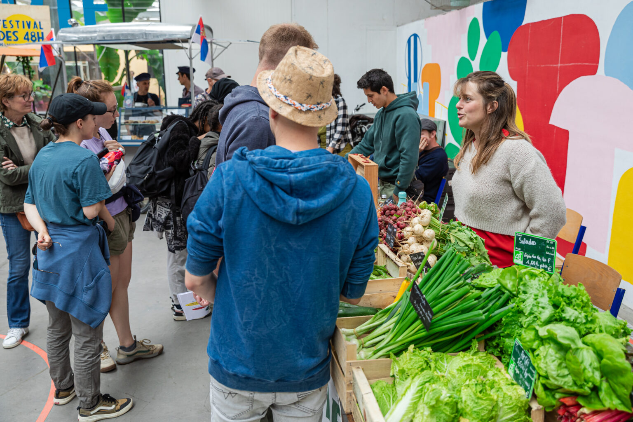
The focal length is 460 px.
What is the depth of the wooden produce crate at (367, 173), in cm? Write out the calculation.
Endpoints: (348, 154), (377, 202)
Real span ~ 36.5 cm
Span in the image = sqrt((377 - 348)**2 + (202 - 154)**2) = 56 px
Depth = focal length * real span / span in the image = 460 * 36.5 / 56 = 299.8 cm
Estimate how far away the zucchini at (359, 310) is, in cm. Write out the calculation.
Endpoints: (339, 302), (381, 309)
Real span ~ 19.0 cm
Span in the image = sqrt((381 - 339)**2 + (309 - 302)**2) = 43 px
Depth = focal length * real span / span in the image = 460 * 19.0 / 43 = 203.3 cm
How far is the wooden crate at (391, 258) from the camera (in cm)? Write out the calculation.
Endpoints: (377, 250), (406, 276)
Real span ~ 22.5 cm
Span in the image = sqrt((406 - 377)**2 + (276 - 250)**2) = 39 px
Depth = focal length * real span / span in the image = 460 * 22.5 / 39 = 265.4 cm
